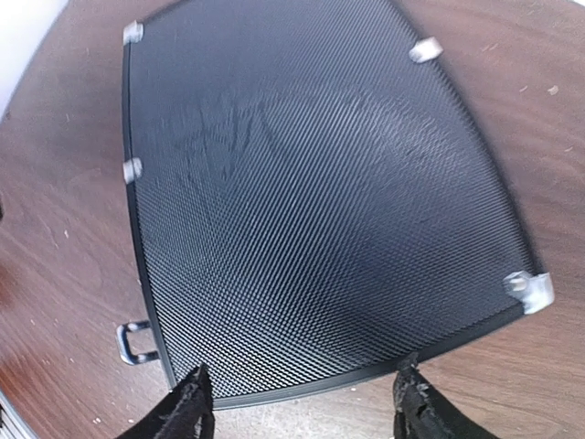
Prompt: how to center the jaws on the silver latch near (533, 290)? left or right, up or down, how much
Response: Right: 4.3 inches, up: 0.4 inches

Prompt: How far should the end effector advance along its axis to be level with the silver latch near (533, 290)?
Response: About 1.1 inches

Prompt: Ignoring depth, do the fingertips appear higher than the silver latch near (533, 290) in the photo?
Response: No

